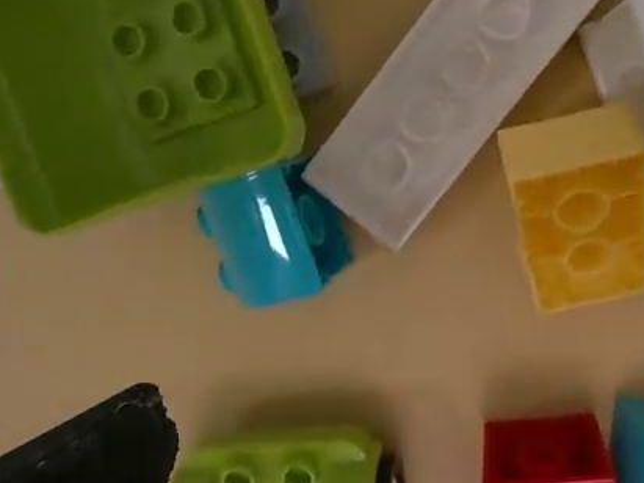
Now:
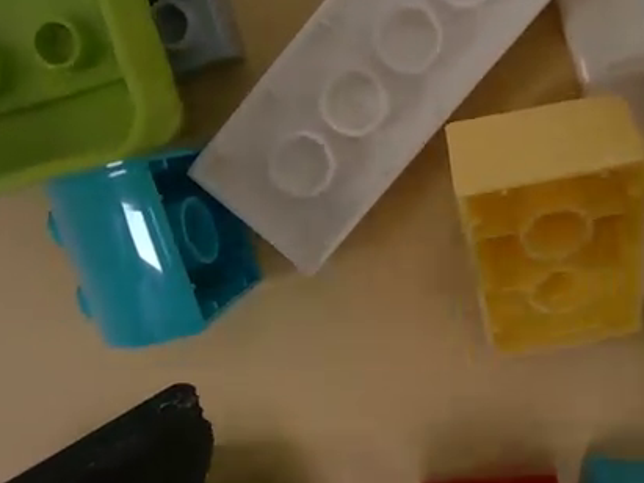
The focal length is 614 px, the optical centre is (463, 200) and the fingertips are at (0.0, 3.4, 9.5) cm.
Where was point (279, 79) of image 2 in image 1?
[368, 101]
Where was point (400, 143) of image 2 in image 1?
[462, 146]
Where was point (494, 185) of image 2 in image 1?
[534, 175]
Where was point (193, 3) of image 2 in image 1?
[303, 49]
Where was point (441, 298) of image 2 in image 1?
[499, 266]
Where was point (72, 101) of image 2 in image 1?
[219, 125]
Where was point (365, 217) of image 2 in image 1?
[437, 204]
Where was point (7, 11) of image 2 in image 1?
[175, 62]
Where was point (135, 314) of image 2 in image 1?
[266, 281]
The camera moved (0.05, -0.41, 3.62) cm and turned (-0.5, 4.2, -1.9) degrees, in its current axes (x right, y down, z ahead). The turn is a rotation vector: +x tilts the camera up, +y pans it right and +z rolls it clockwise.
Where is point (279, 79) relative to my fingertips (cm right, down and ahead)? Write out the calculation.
Match in image 1: (368, 101)
Lens distortion: small
With the camera's turn undone = (368, 101) rotated by (0.5, -4.2, 1.9) degrees = (325, 90)
Disparity in x = 325 − 279 = 46 px
Pixels from centre = 325 − 463 = -138 px
Depth = (focal length × move right − pixels from centre × move ahead) ÷ disparity = (614 × 0.05 − (-138) × 3.62) ÷ 46 = (30.7 − (-499.56)) ÷ 46 = 530.26 ÷ 46 = 11.5 cm
Right of the camera = (x − centre x) × depth ÷ focal length = (279 − 463) × 11.5 ÷ 614 = -3.4 cm
Down from the camera = (y − centre y) × depth ÷ focal length = (79 − 200) × 11.5 ÷ 614 = -2.3 cm
From the fingertips = (right, down, depth) − fingertips = (-3.4, -2.3, 11.5) − (0.0, 3.4, 9.5) = (-3.4, -5.7, 2.0) cm
Between the fingers? no
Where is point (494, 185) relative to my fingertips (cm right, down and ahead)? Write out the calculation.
Match in image 1: (534, 175)
Lens distortion: small
With the camera's turn undone = (534, 175) rotated by (0.5, -4.2, 1.9) degrees = (490, 171)
Disparity in y = 171 − 185 = -14 px
Pixels from centre = 171 − 200 = -29 px
Depth = (focal length × move down − pixels from centre × move ahead) ÷ disparity = (614 × (-0.41) − (-29) × 3.62) ÷ (-14) = (-251.74 − (-104.98)) ÷ (-14) = -146.76 ÷ (-14) = 10.5 cm
Right of the camera = (x − centre x) × depth ÷ focal length = (494 − 463) × 10.5 ÷ 614 = 0.5 cm
Down from the camera = (y − centre y) × depth ÷ focal length = (185 − 200) × 10.5 ÷ 614 = -0.3 cm
From the fingertips = (right, down, depth) − fingertips = (0.5, -0.3, 10.5) − (0.0, 3.4, 9.5) = (0.5, -3.7, 1.0) cm
Between the fingers? no
